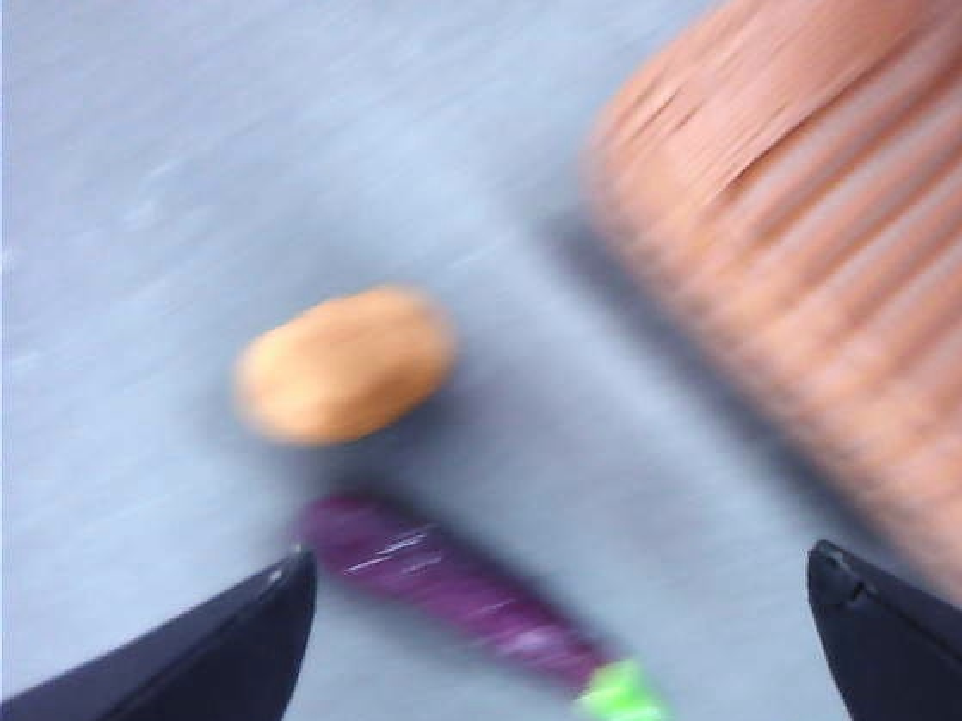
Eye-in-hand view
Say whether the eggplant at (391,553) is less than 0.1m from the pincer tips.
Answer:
no
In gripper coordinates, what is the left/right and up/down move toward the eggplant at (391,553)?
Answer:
0.070m left / 0.094m down
